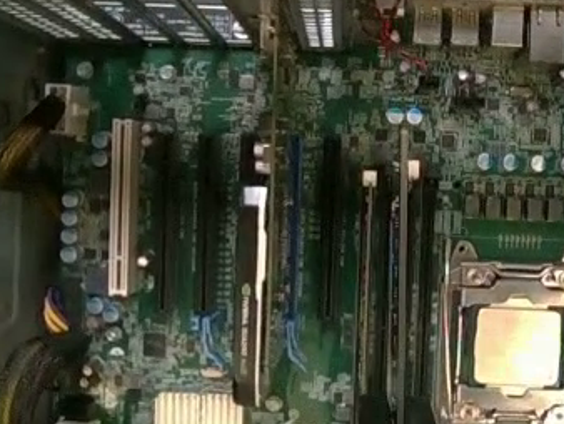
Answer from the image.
> What distance is pixel 461,121 from the camera at? Reply in plain English.
It's roughly 0.322 metres from the lens.
> What depth does the camera see pixel 316,211 at? Reply in plain English.
Somewhere near 0.331 metres.
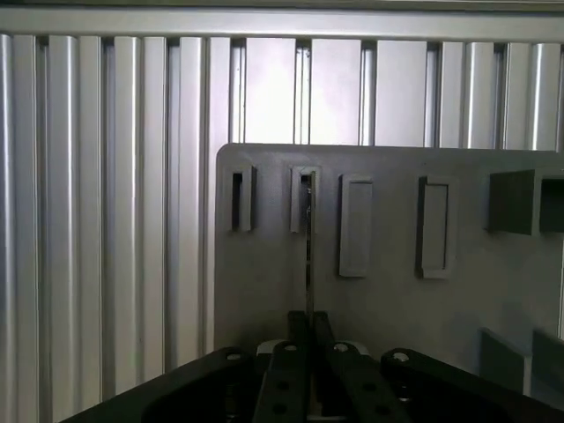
> What distance is pixel 519,58 from the camera at? Reply in plain English.
It's roughly 0.209 metres from the lens.
> What depth does the camera see the holder plate at pixel 265,292 at? Reply in plain English.
Somewhere near 0.208 metres.
